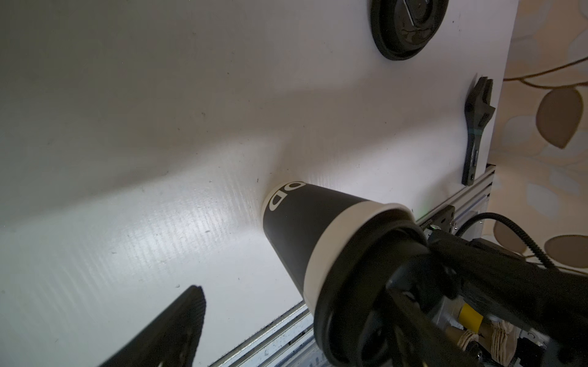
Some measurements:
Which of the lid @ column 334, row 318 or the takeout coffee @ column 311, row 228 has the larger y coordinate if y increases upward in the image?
the takeout coffee
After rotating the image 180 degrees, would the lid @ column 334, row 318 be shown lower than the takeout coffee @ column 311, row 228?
no
